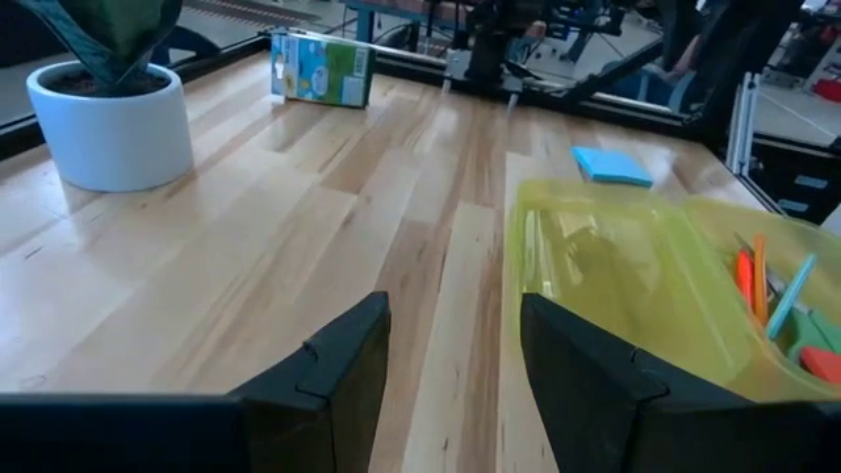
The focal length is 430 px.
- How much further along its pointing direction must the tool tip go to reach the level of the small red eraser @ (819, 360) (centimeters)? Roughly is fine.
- 13 cm or so.
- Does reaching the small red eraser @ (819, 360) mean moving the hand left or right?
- Right!
